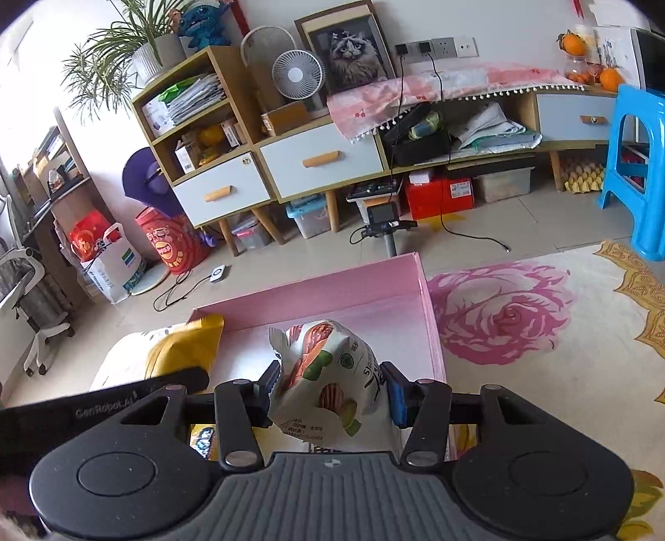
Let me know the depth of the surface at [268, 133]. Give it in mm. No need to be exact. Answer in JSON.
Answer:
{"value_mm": 921}
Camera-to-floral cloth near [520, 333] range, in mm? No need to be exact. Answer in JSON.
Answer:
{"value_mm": 217}
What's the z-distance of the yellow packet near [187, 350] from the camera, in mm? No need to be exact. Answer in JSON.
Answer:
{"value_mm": 246}
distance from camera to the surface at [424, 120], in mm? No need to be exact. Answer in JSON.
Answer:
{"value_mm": 779}
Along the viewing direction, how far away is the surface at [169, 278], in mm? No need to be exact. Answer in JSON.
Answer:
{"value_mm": 1369}
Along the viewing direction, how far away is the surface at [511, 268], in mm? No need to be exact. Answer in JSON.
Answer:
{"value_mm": 272}
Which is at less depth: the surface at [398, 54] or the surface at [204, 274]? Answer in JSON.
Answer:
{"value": "surface at [398, 54]"}
